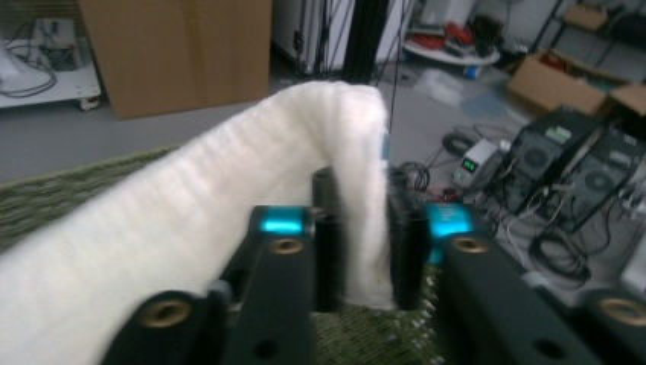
1. Estimate the camera's range to point <579, 130>. [centimetres] A rough figure will do.
roughly 129 cm
2. Estimate the camera's range to point <447, 177>. [centimetres] A rough figure will do.
roughly 157 cm
3. Estimate the camera's range to point <22, 23>. [centimetres] A rough figure will do.
roughly 164 cm
